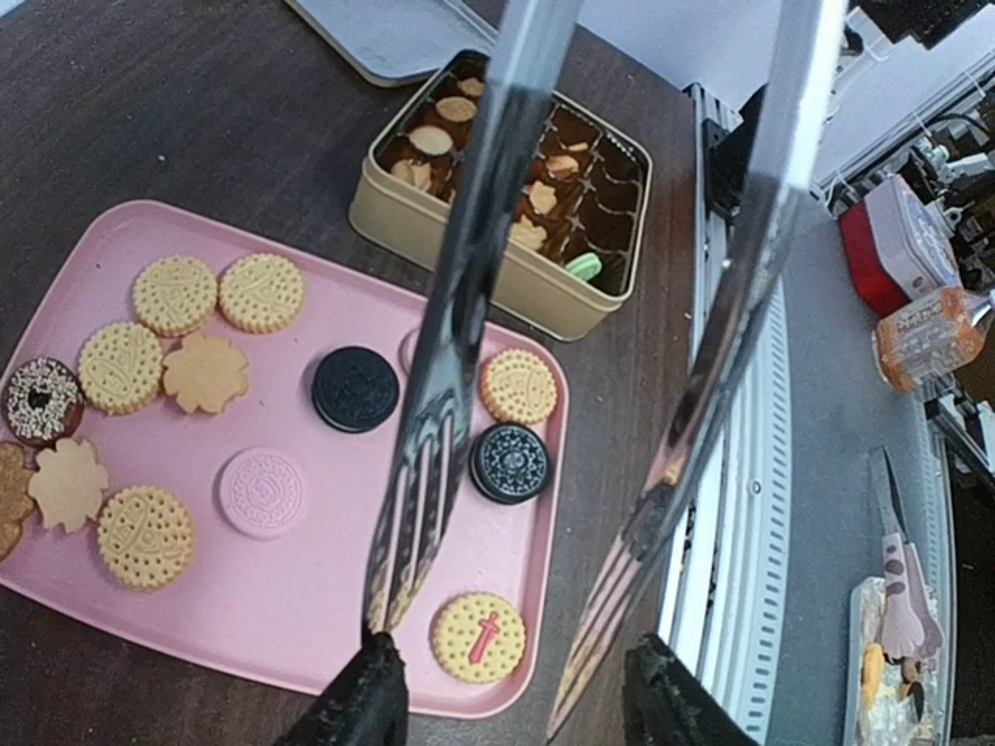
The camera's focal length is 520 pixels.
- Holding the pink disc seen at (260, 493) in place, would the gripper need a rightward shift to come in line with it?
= No.
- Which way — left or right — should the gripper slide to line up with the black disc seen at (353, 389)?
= left
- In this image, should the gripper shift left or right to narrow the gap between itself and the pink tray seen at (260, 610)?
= left
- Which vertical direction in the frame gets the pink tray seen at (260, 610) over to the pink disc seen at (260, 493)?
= up
